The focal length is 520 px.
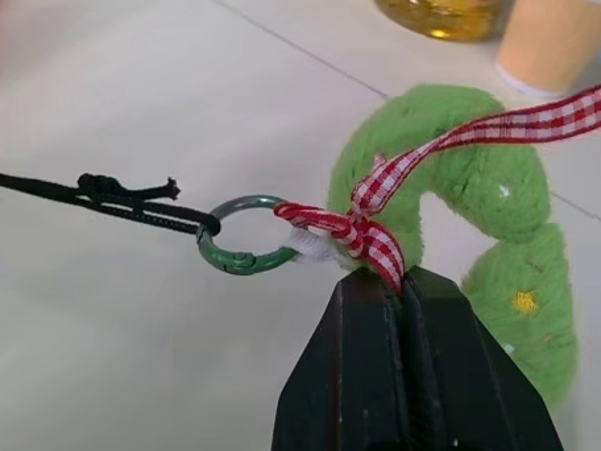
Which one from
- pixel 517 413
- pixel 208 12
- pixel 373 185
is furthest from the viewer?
pixel 208 12

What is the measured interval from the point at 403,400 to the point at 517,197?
6.8cm

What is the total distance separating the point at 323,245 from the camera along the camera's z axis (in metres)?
0.106

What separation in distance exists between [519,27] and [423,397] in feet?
1.083

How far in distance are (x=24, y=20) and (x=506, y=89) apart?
0.303m

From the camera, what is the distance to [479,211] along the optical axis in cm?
11.6

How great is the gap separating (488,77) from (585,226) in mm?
141

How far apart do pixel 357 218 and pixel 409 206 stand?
13 mm

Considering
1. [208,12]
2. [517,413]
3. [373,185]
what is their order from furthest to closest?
[208,12] → [373,185] → [517,413]

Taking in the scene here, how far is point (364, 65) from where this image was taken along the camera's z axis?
34.0 centimetres

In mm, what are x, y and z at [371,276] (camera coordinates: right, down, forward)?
(12, 9, 90)

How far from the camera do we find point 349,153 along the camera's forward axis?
0.103 meters

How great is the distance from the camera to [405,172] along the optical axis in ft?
0.320

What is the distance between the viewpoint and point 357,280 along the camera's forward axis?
0.088 metres

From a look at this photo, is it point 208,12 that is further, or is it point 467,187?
point 208,12

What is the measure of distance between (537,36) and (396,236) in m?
0.293

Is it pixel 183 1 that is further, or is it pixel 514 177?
pixel 183 1

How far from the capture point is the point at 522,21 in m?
0.326

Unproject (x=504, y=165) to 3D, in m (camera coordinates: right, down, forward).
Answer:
(0.045, -0.013, 0.112)

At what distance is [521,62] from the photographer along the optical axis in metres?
0.342

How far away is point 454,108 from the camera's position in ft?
0.345

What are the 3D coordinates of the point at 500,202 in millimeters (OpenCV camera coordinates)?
(45, -5, 114)
